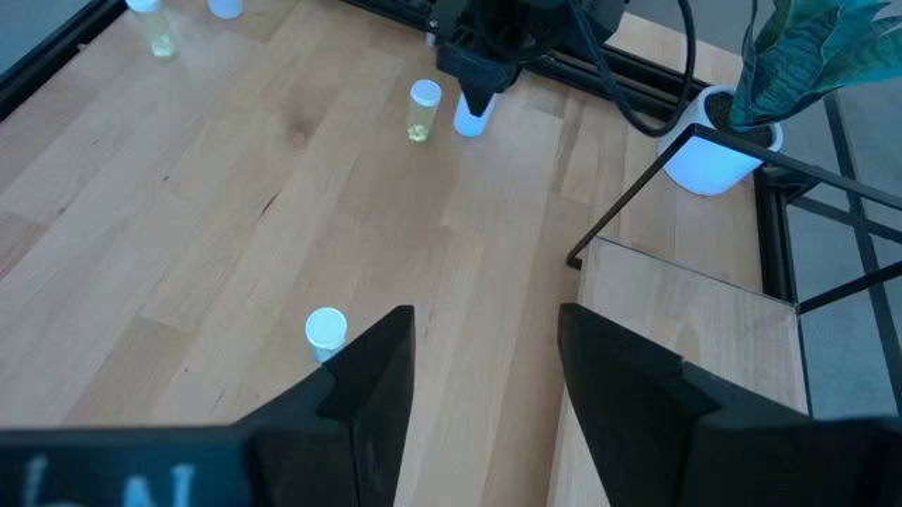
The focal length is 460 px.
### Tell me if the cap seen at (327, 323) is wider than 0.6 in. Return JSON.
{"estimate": true}

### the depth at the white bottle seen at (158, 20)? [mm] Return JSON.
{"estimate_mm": 417}

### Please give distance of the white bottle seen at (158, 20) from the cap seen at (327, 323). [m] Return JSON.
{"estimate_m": 0.345}

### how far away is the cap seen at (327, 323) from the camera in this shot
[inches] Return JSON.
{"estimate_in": 11.7}

